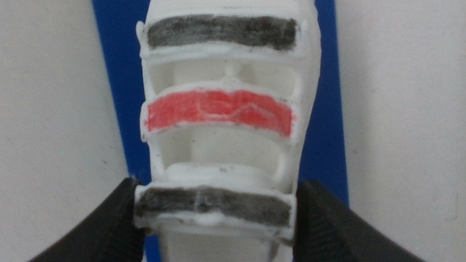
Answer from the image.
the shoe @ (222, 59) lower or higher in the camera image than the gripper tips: higher
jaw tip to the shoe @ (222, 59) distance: 49 mm
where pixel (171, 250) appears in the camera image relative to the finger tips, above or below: below
